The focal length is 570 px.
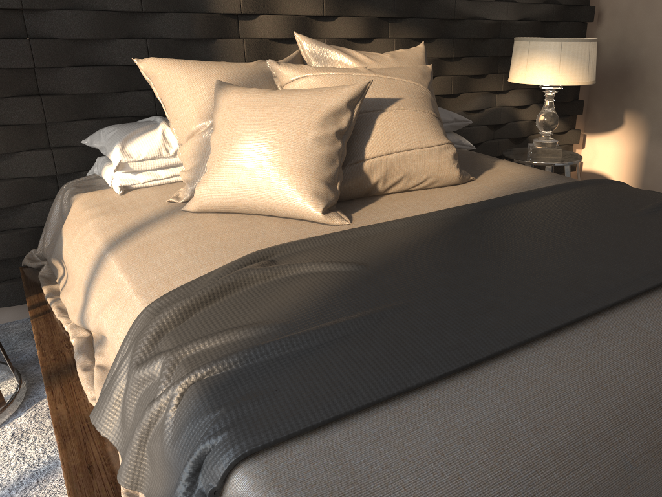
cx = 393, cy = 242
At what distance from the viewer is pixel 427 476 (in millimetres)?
786

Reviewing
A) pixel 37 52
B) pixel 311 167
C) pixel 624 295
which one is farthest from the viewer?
pixel 37 52

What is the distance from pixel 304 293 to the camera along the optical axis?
1.17 metres

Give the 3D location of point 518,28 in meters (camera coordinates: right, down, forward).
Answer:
(0.75, -1.27, 3.39)

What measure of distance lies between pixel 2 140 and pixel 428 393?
1985mm

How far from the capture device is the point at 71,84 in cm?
216

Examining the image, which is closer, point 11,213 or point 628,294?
point 628,294

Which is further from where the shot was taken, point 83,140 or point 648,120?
point 648,120

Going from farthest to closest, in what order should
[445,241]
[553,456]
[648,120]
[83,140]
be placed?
[648,120], [83,140], [445,241], [553,456]

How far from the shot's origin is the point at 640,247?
4.67ft

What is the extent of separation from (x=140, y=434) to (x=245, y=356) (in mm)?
226

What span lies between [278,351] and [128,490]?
458mm

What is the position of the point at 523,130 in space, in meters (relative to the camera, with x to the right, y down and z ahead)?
(0.84, -0.72, 3.64)

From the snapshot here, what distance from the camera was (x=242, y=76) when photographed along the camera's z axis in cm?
193

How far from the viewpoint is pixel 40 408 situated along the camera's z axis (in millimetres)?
1810

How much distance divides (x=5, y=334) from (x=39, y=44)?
1122 mm

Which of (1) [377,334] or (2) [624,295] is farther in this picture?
(2) [624,295]

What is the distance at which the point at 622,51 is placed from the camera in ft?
12.4

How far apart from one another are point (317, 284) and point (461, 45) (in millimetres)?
2366

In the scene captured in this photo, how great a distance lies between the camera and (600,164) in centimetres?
408

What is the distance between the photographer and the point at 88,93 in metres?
2.19

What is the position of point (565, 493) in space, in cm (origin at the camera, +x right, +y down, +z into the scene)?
(25, 36, 83)

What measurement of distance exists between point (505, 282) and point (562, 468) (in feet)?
1.47
